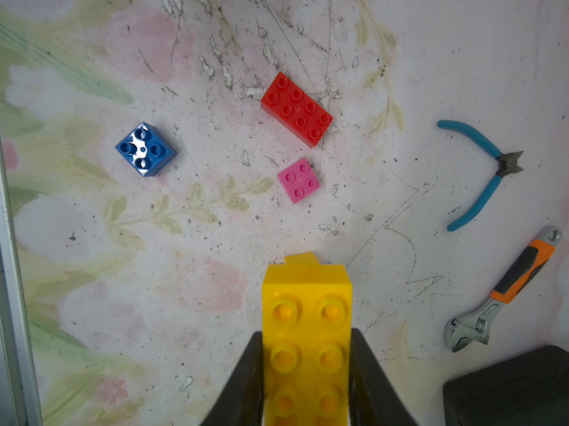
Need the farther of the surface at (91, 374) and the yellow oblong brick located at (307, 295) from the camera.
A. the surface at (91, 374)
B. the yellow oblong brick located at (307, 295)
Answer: A. the surface at (91, 374)
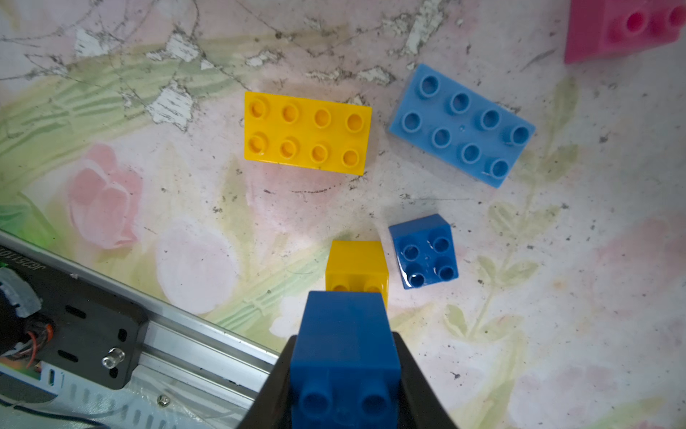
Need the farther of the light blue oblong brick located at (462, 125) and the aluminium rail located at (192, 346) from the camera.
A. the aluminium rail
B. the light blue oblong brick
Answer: A. the aluminium rail
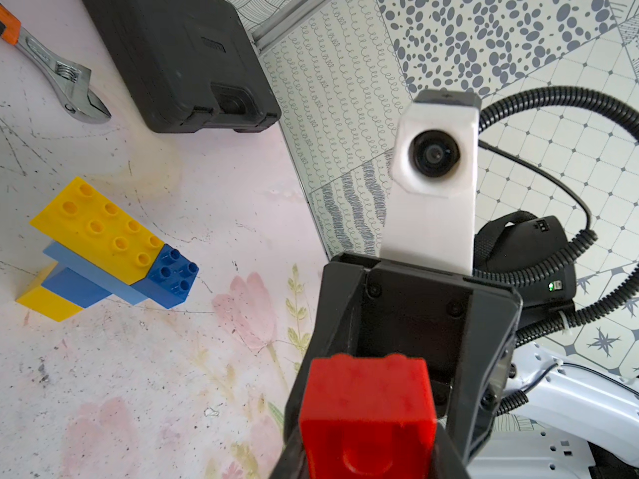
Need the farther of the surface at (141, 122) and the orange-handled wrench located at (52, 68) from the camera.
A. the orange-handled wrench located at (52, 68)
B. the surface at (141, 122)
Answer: B. the surface at (141, 122)
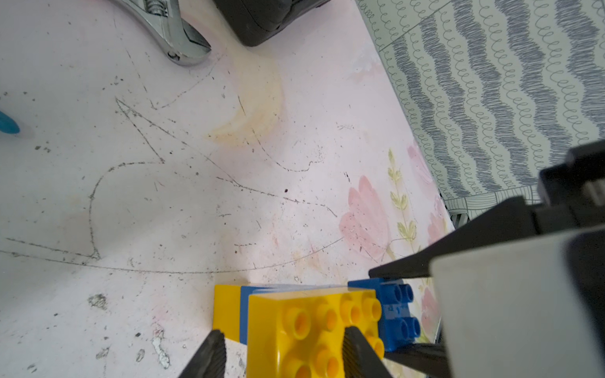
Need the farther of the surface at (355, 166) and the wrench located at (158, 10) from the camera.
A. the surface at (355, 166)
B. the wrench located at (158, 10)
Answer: A. the surface at (355, 166)
